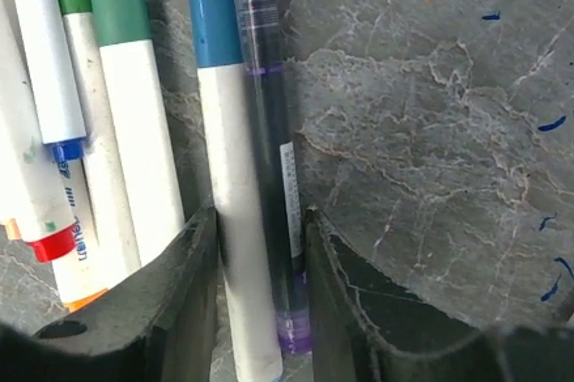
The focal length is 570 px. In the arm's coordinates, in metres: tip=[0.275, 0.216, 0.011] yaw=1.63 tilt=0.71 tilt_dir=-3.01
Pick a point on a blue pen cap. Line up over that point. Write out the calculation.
Blue pen cap: pixel (219, 51)
Going straight down, the gripper lands at: (261, 221)
Error right in the image ≈ -0.009 m
Error up in the image ≈ 0.044 m
Image right, in the arm's axes = (cos(yaw), sin(yaw)) = (cos(1.63), sin(1.63)) = (-0.059, 0.998)
Image up, in the arm's axes = (-sin(yaw), cos(yaw)) = (-0.998, -0.059)
Move = error right * image right + error up * image up = -0.009 * (-0.059, 0.998) + 0.044 * (-0.998, -0.059) = (-0.043, -0.012) m
New position = tip + move = (0.275, 0.216) + (-0.043, -0.012) = (0.232, 0.204) m
Length of the move = sqrt((-0.043)^2 + (-0.012)^2) = 0.045 m
Lined up already (within 0.02 m)? 0.045 >= 0.02, so no
